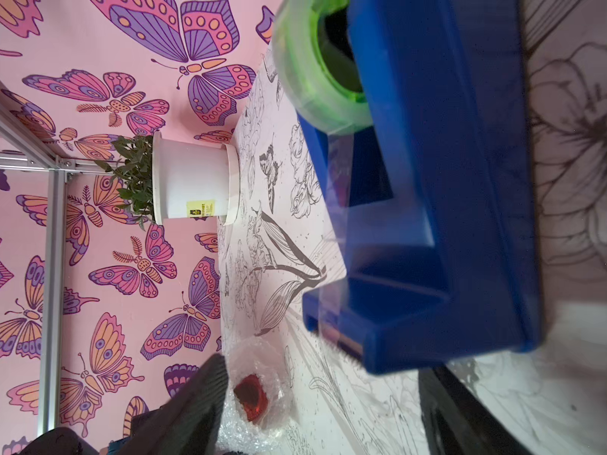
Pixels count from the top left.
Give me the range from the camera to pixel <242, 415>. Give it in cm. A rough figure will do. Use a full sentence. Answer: The z-distance from the camera to pixel <242, 415> is 28 cm.
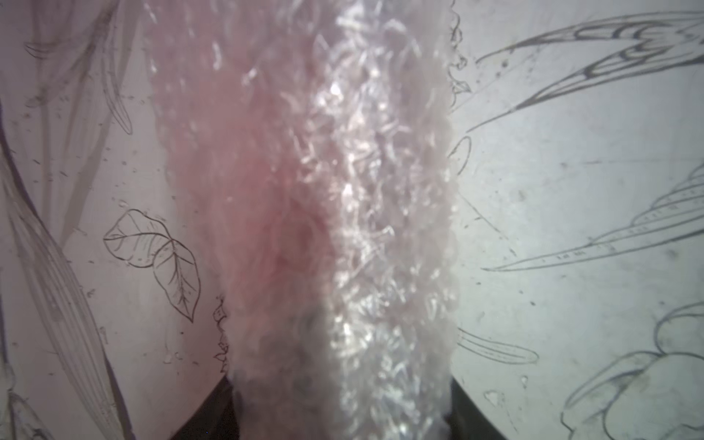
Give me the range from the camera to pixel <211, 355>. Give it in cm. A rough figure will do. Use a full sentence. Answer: The z-distance from the camera to pixel <211, 355> is 13 cm.
